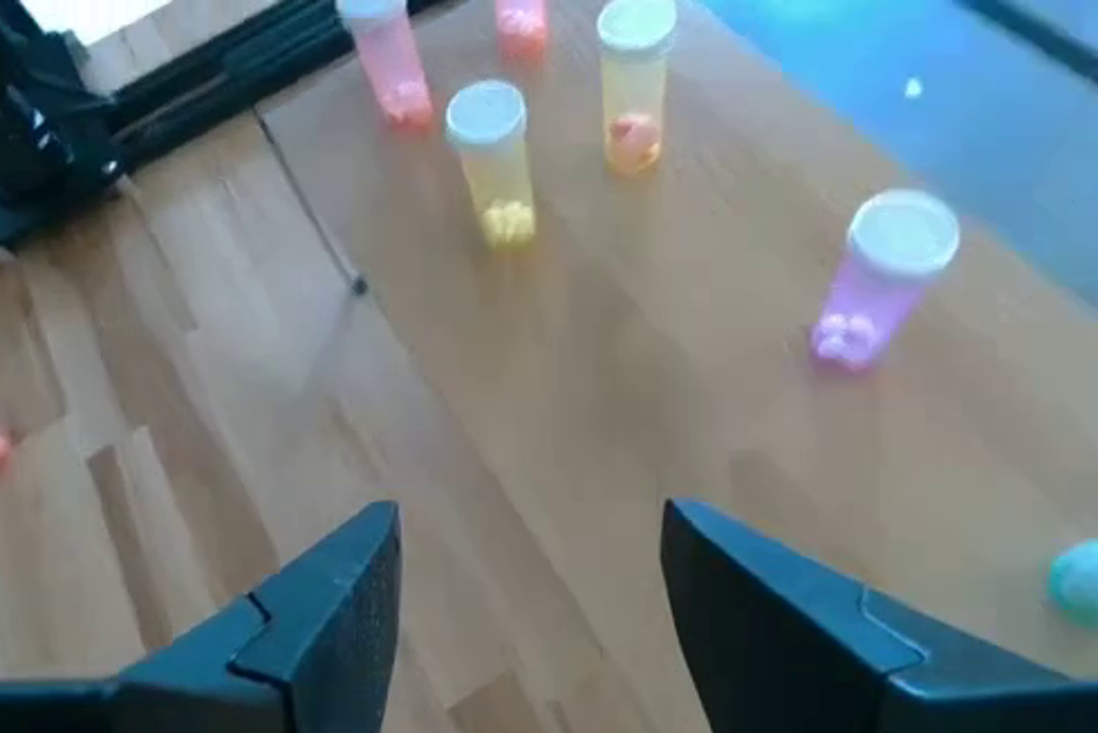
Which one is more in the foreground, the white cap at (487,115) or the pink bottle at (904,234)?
pink bottle
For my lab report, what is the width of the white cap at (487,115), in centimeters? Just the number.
2.6
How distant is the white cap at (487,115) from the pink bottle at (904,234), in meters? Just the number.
0.130
